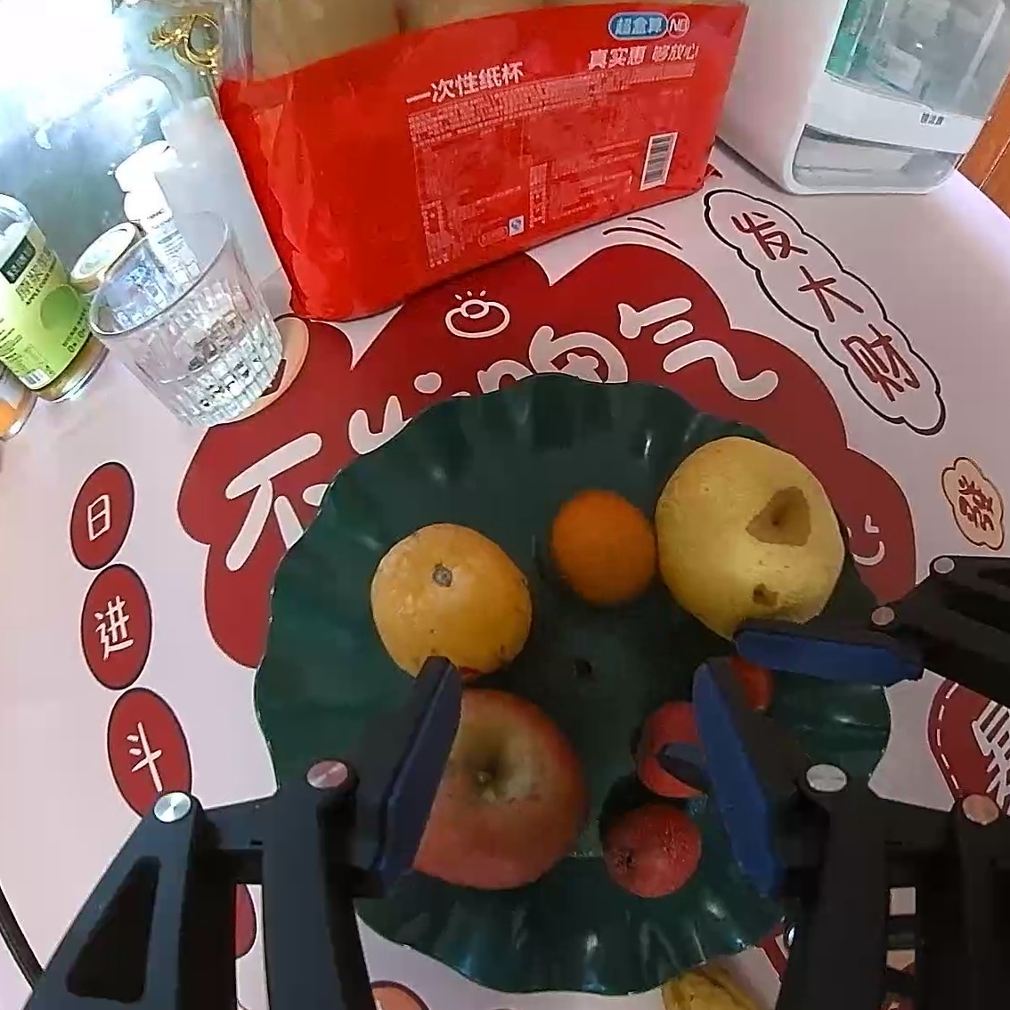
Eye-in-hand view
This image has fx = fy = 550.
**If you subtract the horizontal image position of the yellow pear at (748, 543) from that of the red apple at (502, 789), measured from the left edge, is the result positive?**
no

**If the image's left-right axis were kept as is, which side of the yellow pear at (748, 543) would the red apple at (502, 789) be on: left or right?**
left

